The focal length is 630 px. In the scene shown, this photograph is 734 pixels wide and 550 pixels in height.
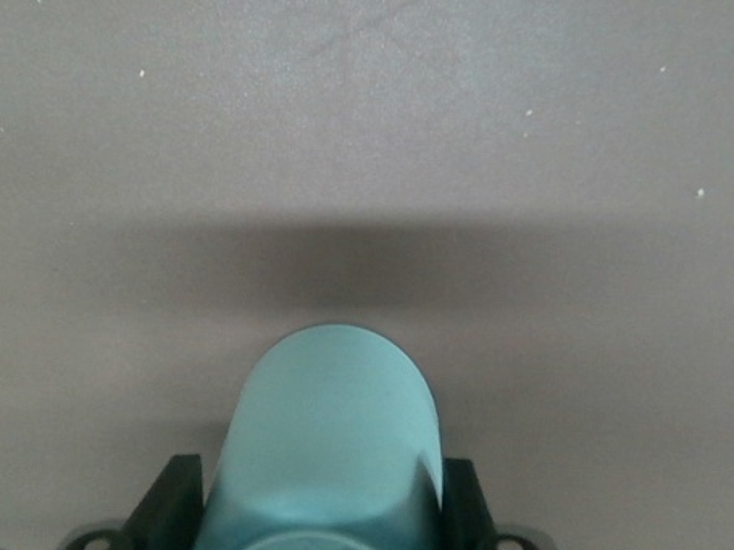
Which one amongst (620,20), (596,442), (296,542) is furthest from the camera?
(596,442)

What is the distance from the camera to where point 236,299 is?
0.200 metres

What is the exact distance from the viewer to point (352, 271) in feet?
0.647

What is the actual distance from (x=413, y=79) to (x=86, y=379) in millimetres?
143

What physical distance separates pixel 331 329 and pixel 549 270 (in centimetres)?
7.1

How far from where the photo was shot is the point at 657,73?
0.183 metres

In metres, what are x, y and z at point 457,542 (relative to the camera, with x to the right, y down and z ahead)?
(0.018, 0.053, 0.124)

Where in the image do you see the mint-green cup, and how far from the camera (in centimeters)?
(325, 504), 12.3 centimeters

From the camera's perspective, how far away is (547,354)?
0.658 feet

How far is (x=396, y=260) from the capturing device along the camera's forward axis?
0.643 ft

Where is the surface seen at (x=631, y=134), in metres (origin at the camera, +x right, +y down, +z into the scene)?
(0.080, -0.042, 0.187)

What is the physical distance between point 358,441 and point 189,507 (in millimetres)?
42

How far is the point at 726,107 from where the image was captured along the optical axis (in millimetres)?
185

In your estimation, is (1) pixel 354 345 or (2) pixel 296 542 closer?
(2) pixel 296 542

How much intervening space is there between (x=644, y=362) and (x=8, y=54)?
0.220 meters

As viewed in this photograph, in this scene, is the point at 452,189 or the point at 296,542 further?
the point at 452,189

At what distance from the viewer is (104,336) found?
203 mm

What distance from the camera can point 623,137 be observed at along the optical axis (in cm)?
18.7
